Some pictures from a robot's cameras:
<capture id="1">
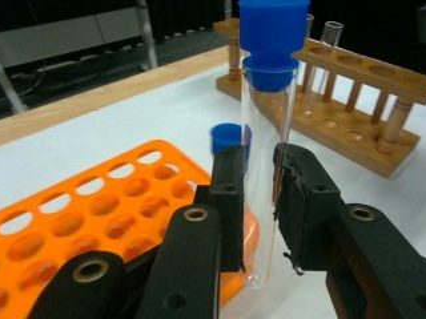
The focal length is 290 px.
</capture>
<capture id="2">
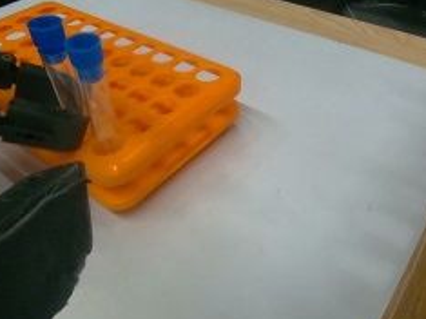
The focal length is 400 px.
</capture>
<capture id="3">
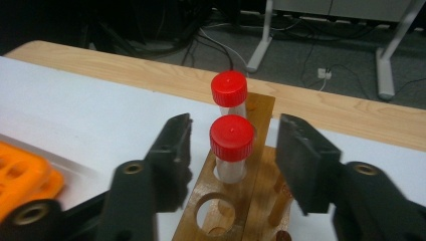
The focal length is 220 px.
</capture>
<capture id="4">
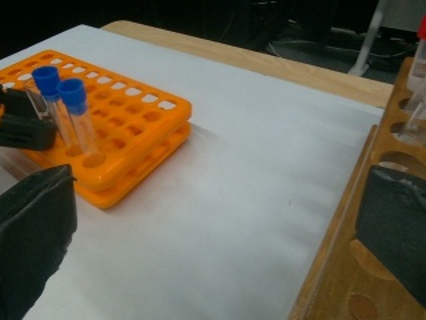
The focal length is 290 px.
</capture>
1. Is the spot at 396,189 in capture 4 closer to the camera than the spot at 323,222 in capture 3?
yes
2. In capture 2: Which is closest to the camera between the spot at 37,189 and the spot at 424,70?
the spot at 37,189
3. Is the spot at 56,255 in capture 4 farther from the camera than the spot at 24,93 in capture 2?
no
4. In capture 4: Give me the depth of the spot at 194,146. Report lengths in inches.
approximately 11.8 inches
